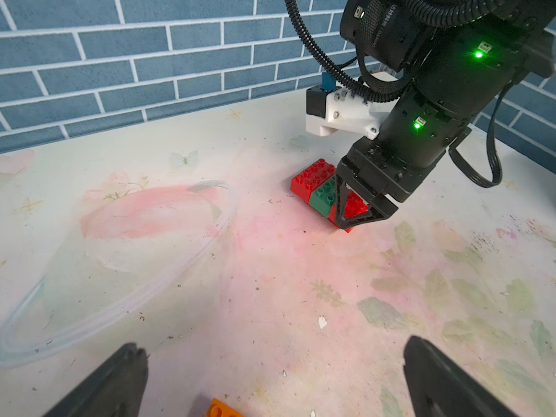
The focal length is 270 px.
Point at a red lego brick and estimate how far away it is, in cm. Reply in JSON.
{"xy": [314, 176], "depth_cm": 36.0}
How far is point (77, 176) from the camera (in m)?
0.365
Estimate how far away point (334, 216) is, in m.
0.325
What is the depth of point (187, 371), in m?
0.237
